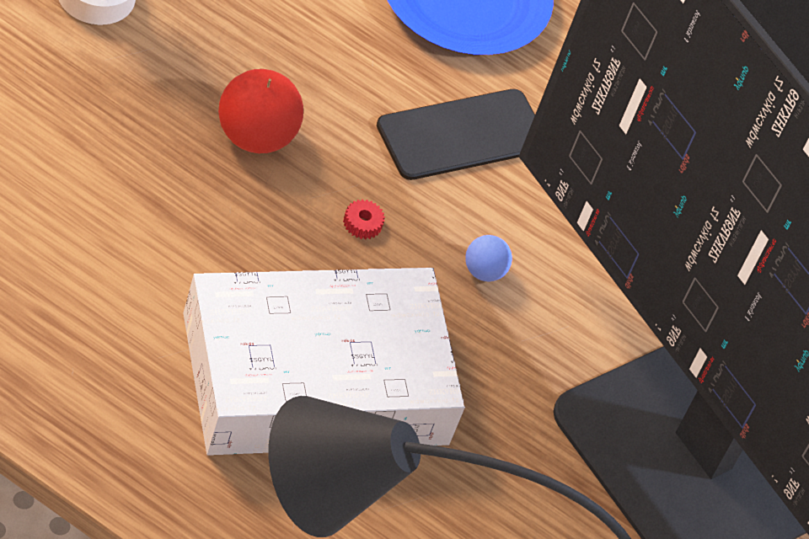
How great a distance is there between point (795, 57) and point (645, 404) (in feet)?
2.61

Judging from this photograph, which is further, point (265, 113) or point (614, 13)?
point (265, 113)

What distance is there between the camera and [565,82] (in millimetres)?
2650

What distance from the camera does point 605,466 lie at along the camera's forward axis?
2682mm

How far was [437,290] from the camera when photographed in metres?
2.69

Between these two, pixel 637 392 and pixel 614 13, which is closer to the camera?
pixel 614 13

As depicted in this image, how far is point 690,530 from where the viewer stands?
2662 millimetres

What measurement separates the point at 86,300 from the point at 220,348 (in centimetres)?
15.1

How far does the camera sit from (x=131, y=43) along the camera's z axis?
286.4cm

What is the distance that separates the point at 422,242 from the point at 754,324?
0.39 m

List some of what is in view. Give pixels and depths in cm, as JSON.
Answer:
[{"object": "gear", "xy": [361, 225], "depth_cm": 277.9}, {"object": "ball", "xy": [488, 258], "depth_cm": 275.5}]

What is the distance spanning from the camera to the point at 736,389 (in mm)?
2595

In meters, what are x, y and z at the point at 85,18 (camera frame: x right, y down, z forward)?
(-0.302, -0.238, 2.857)

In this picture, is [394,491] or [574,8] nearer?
[394,491]

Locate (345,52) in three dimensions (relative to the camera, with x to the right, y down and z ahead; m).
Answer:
(-0.057, -0.209, 2.913)

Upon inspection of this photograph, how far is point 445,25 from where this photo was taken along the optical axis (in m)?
2.96

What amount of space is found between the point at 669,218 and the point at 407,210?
0.32 metres

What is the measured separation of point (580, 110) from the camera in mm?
2645
